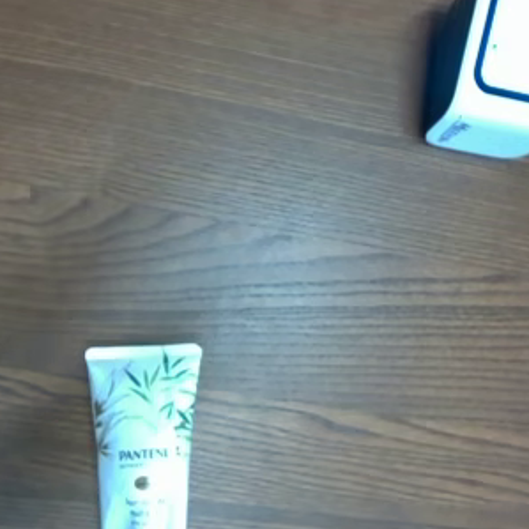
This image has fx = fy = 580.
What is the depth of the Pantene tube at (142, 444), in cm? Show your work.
Physical span ~ 5.9 cm
Edges: (98, 444), (190, 444)
Apparent span = 190 - 98 = 92 px
Distance from the camera = focal length * physical span / apparent span = 580 * 5.9 / 92 = 37.2 cm
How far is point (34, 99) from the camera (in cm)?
40.6
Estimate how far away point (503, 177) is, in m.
0.469
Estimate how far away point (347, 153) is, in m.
0.445
